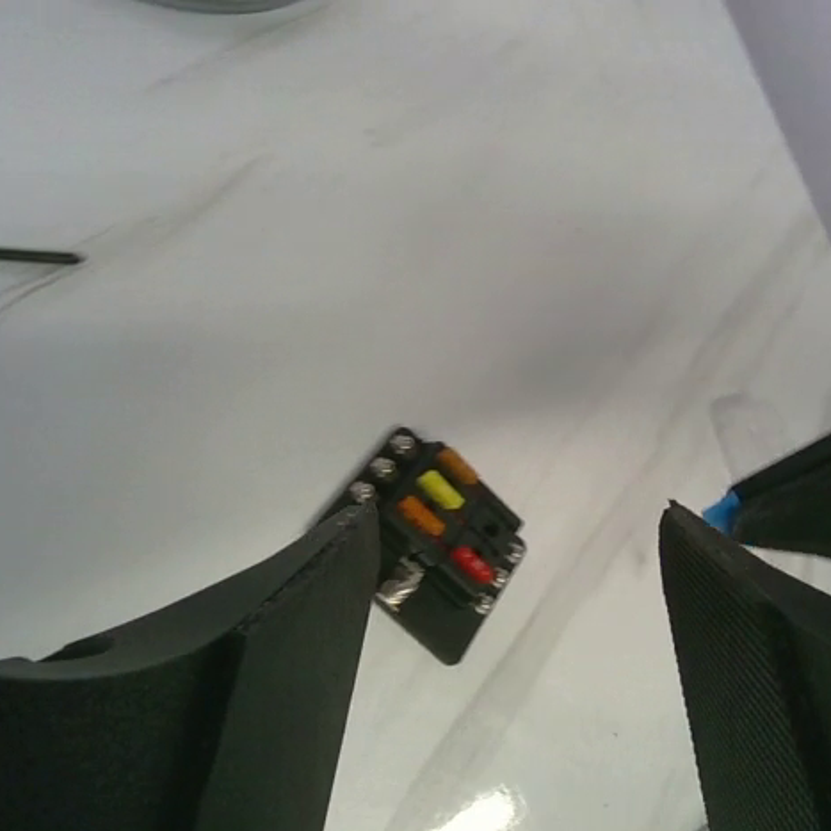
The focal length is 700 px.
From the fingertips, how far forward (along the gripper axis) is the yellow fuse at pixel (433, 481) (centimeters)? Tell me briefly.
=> About 8.7 centimeters, forward only.
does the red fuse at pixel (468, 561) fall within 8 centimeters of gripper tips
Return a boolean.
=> false
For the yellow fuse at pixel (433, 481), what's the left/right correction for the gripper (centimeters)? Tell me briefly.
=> Close to 2.9 centimeters left.
